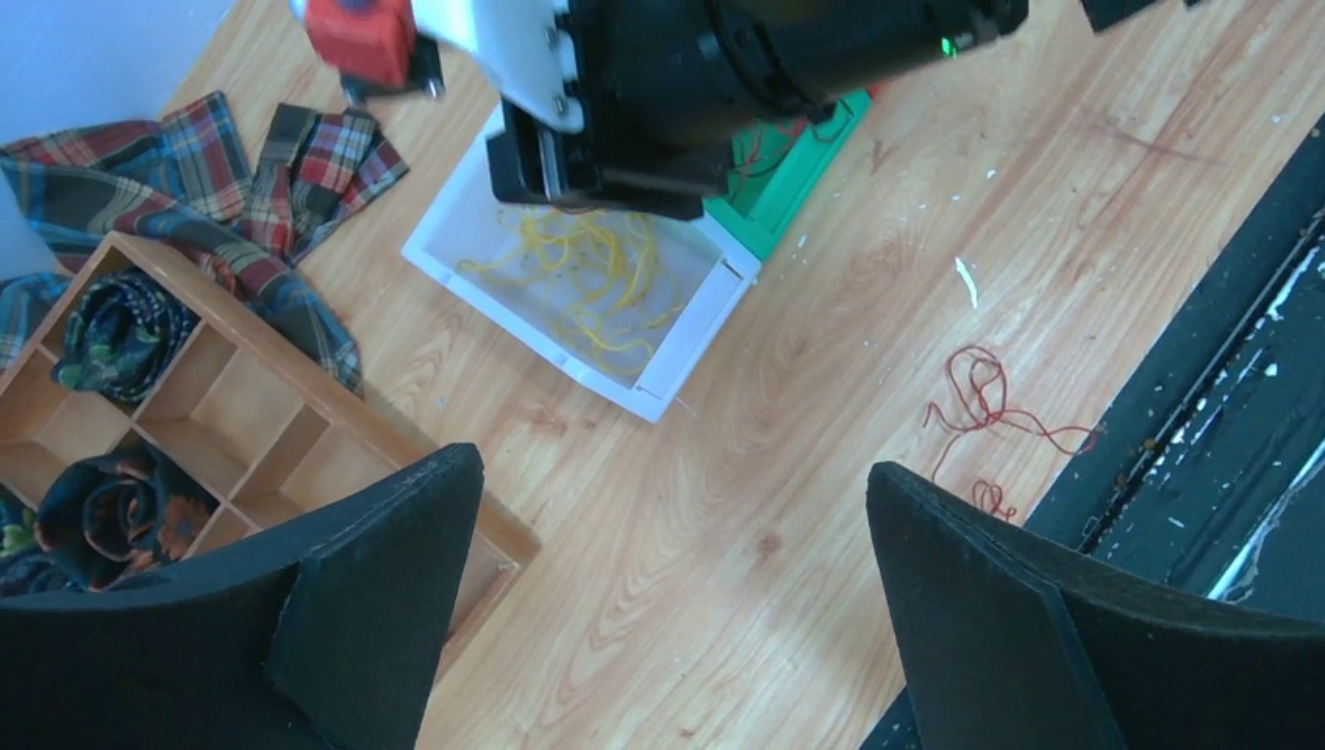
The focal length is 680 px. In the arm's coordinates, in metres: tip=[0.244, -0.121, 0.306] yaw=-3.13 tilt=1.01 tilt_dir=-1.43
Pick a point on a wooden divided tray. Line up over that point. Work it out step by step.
Wooden divided tray: pixel (250, 417)
Spot straight below the gripper: (764, 468)
Offset right in the picture ≈ -0.356 m
Offset up in the picture ≈ 0.027 m
Picture right, in the arm's axes = (cos(yaw), sin(yaw)) = (cos(-3.13), sin(-3.13)) = (-1.000, -0.012)
Picture up, in the arm's axes = (-sin(yaw), cos(yaw)) = (0.012, -1.000)
Move = offset right · picture right + offset up · picture up = -0.356 · (-1.000, -0.012) + 0.027 · (0.012, -1.000) = (0.356, -0.023) m
New position = tip + move = (0.244, -0.121) + (0.356, -0.023) = (0.600, -0.144) m
Distance to move = √(0.356² + (-0.023)²) = 0.357 m
Already lined up (within 0.02 m)? 0.357 ≥ 0.02, so no
